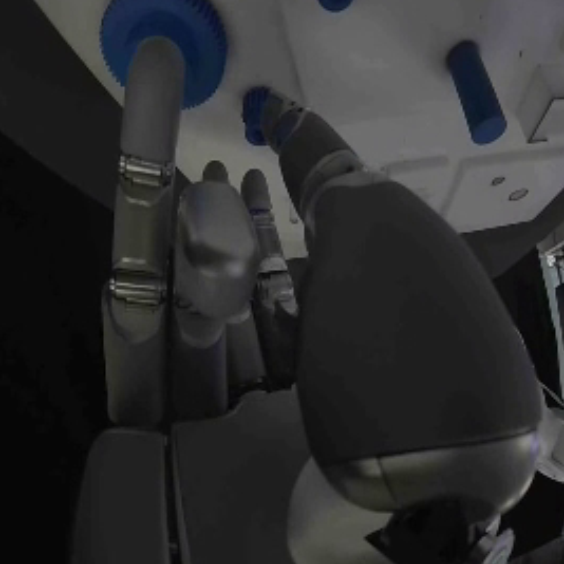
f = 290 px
Point (362, 136) or the blue gear near (165, 7), which one's closer? Reply in plain English.
Looks like the blue gear near (165, 7).
Point (516, 237) or point (535, 28), which one's closer? Reply in plain English.
Looks like point (535, 28).
What is the distance between the camera and point (296, 34)? Reply in plain English.
Roughly 9.8 cm from the viewpoint.
Tell me how far into the scene point (113, 24) sits, measured from the camera. Reply in plain English.
I'd say 8.9 cm.
Find the depth of point (351, 26). Reply in plain English.
Depth: 9.3 cm.
How far from the camera would you say point (119, 15) is? Reply in plain English.
Close to 8.6 cm.
what's the real distance the blue gear near (165, 7) to point (113, 24)
Reply in plain English.
Approximately 2.6 cm.
